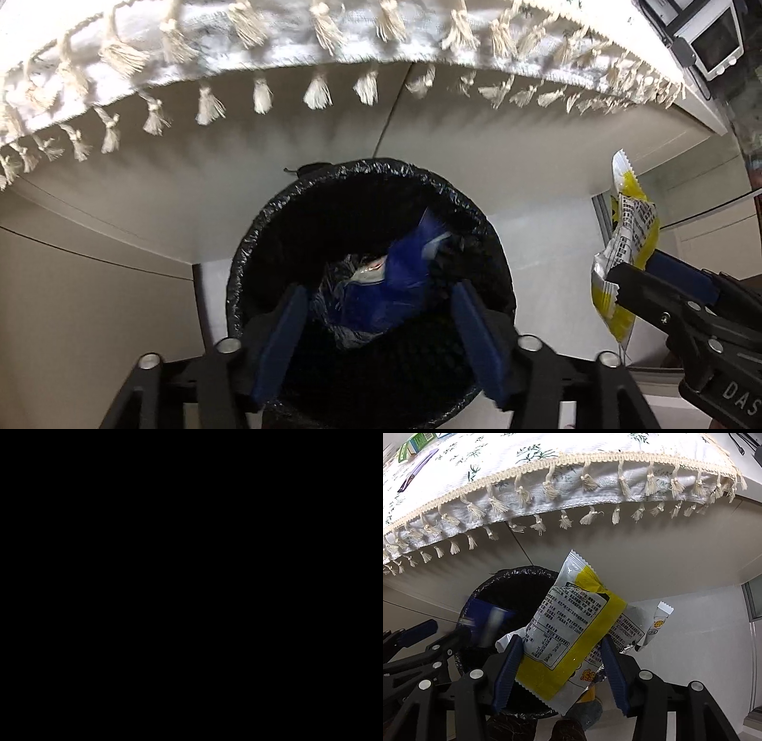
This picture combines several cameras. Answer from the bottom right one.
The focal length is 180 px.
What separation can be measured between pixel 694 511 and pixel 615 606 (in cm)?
23.1

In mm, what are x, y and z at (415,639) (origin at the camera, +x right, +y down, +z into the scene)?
(-175, 57, 142)

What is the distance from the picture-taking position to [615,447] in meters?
0.124

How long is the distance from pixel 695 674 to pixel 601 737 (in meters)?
0.613

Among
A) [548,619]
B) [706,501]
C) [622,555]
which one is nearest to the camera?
[548,619]

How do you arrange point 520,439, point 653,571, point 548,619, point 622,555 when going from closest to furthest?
1. point 548,619
2. point 520,439
3. point 622,555
4. point 653,571

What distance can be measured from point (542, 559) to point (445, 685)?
29.6 cm

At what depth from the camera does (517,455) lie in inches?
5.06

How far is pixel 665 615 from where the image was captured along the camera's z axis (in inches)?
5.32

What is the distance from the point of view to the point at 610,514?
0.201 m

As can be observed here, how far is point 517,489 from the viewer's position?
0.147 m

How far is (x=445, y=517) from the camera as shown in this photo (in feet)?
0.498

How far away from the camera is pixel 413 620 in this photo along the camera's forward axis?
408mm

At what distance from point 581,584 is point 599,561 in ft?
0.823

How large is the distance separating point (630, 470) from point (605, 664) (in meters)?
0.160

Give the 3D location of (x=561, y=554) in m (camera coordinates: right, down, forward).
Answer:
(-0.020, -0.058, 0.334)

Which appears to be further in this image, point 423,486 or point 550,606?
point 423,486

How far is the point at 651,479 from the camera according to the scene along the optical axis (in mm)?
139

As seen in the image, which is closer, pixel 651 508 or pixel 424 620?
pixel 651 508

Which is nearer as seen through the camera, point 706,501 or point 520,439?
point 520,439

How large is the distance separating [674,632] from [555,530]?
0.870m

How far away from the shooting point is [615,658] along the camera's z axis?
0.091 m

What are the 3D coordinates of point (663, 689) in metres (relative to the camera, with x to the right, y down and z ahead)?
(0.040, 0.043, 0.063)
